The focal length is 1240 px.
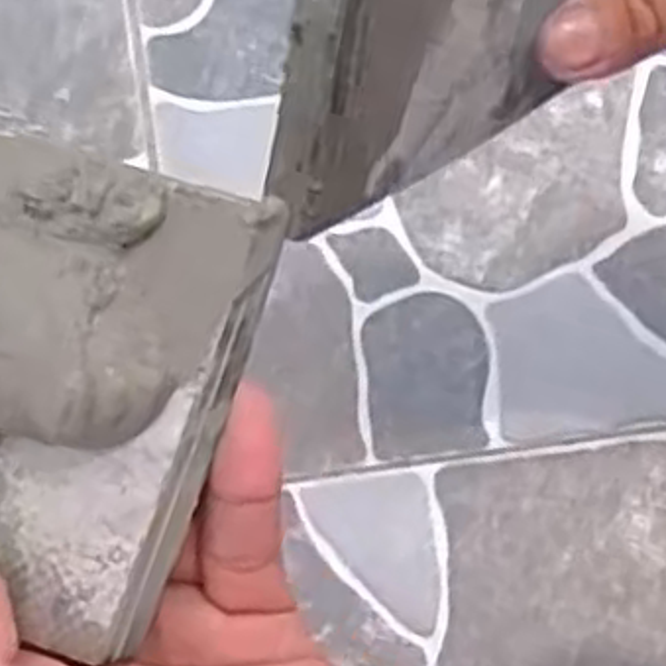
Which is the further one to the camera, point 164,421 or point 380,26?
point 380,26

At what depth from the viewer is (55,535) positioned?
0.24 m

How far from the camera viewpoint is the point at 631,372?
19.94 inches

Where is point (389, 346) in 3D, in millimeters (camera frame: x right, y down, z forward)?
(23, 6, 504)

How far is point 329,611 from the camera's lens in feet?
1.52

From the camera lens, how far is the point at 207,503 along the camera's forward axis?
0.825 feet

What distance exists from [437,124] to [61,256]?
121 mm

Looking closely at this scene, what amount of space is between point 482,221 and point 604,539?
0.463 ft

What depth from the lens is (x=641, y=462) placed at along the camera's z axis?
494mm

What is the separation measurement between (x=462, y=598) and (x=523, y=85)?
0.21 m

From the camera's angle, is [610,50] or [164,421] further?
[610,50]

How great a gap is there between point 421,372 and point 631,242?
106mm

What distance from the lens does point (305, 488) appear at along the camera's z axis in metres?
0.48

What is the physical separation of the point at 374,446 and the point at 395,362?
0.120ft

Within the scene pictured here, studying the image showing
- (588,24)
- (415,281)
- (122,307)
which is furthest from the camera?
(415,281)

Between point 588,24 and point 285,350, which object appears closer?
point 588,24

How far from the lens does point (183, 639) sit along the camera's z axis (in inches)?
10.15

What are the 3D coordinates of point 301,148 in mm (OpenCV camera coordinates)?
(-8, -43, 296)

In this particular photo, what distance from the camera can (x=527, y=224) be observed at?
20.80 inches

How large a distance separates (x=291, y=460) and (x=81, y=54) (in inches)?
8.04

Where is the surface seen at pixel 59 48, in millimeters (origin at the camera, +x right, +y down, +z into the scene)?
(-119, -123, 546)

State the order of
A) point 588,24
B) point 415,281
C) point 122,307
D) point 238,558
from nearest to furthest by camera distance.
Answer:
1. point 122,307
2. point 238,558
3. point 588,24
4. point 415,281

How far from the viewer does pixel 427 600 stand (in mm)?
466
